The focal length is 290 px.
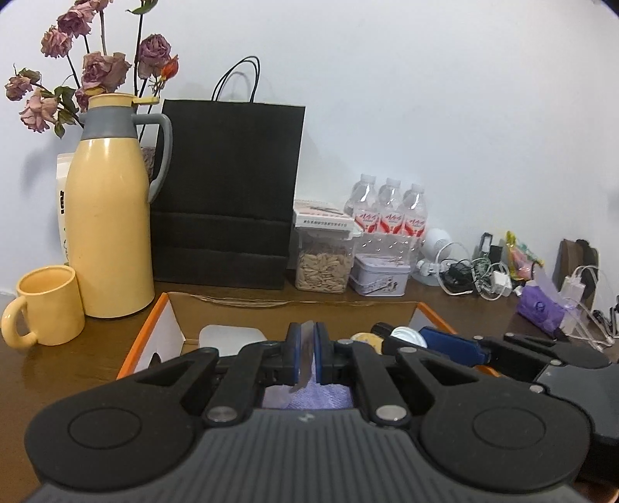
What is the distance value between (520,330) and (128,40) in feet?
3.396

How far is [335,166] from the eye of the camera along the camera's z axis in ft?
1.940

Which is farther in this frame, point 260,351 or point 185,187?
point 185,187

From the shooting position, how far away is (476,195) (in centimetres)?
67.3

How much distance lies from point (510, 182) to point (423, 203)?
35.5 centimetres

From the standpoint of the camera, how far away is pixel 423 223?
24.18 inches

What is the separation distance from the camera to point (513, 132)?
0.628 metres

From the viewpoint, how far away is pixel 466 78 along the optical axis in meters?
0.556

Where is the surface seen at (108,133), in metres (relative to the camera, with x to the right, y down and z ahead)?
(-0.261, -0.165, 0.287)

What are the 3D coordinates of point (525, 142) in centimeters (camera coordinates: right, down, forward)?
(66.8, -35.8, 64.5)

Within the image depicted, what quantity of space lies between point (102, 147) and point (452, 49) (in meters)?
0.786

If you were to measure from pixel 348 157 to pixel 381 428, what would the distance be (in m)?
0.596

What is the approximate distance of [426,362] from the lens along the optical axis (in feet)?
0.277

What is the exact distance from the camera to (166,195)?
17.68 inches

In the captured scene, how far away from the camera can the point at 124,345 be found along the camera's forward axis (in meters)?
0.298

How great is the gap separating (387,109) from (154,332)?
23.91 inches

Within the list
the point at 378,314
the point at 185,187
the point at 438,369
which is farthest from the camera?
the point at 185,187

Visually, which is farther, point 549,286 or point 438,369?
point 549,286

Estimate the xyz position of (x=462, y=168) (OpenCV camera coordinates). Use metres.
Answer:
(0.397, -0.231, 0.640)

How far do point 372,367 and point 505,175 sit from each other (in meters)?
0.852

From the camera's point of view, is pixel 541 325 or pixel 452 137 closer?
pixel 541 325

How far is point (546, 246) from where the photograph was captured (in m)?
0.796

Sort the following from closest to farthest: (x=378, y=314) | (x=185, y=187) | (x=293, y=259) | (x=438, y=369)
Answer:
(x=438, y=369) < (x=378, y=314) < (x=185, y=187) < (x=293, y=259)
